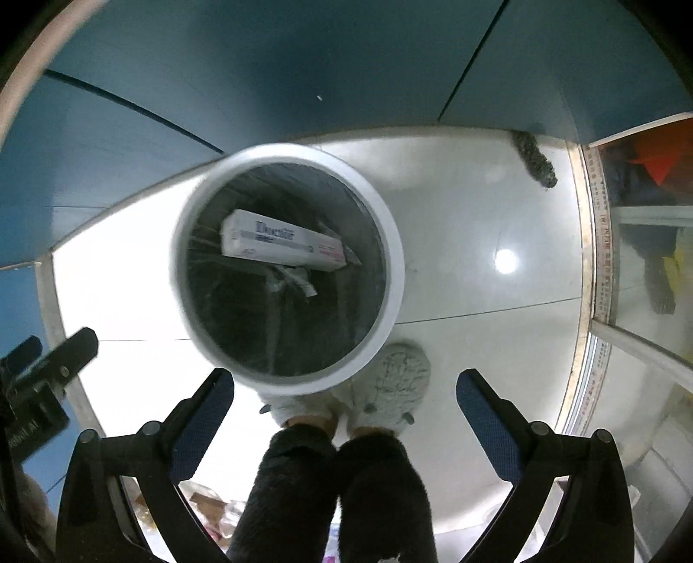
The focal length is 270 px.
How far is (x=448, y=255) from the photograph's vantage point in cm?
30.3

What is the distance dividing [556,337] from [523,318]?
0.247 feet

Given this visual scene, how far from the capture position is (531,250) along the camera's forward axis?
29.2cm

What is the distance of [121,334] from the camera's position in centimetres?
34.5

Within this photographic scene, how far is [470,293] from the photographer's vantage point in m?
0.302

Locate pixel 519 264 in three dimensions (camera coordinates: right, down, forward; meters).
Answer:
(0.225, -0.032, 0.294)

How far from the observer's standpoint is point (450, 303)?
30.3 cm

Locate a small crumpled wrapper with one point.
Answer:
[299, 277]

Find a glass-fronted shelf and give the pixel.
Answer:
(641, 243)

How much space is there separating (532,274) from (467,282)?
10.1cm

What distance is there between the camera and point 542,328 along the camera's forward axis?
0.291 metres

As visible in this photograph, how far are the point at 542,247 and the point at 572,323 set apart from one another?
0.126m

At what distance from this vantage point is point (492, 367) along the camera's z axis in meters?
0.298

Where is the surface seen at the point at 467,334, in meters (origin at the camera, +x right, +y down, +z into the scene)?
(0.146, 0.054, 0.297)

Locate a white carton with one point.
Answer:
(282, 245)

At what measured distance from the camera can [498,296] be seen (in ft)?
0.981

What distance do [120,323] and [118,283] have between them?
0.073m
